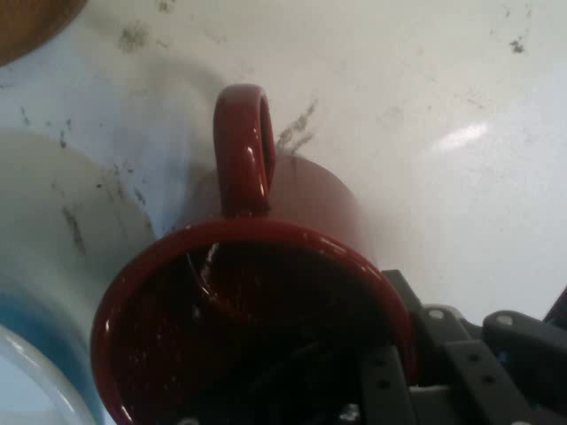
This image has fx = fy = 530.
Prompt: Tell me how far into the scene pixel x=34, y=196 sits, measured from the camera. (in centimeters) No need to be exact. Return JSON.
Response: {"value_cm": 25}

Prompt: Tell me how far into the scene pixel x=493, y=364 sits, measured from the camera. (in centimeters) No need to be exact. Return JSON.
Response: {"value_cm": 11}

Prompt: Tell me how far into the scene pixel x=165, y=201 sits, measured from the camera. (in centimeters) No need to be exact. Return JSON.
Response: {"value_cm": 25}

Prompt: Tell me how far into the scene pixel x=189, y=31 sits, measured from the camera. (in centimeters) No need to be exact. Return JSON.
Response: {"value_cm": 23}

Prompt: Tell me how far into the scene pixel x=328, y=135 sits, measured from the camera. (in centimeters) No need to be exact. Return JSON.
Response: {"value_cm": 25}

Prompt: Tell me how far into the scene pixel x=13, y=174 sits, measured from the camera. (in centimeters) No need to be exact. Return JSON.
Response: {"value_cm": 24}

